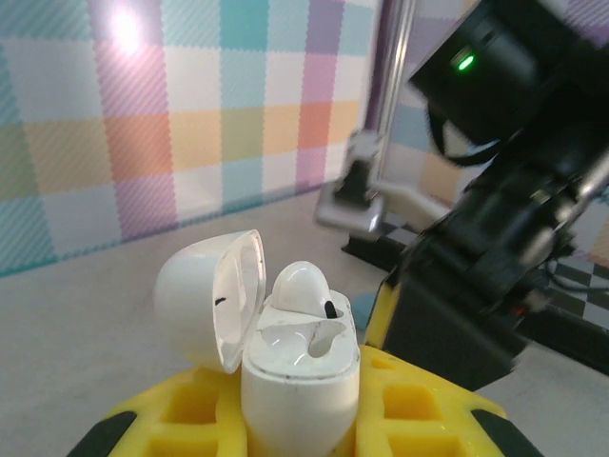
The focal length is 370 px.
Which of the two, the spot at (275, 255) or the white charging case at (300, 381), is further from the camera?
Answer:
spot at (275, 255)
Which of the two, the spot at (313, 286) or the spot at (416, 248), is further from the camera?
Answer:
spot at (416, 248)
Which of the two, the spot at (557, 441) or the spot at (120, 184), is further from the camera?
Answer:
spot at (120, 184)
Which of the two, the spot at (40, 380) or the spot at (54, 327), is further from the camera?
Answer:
spot at (54, 327)
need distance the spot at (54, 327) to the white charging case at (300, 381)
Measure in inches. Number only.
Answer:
16.1
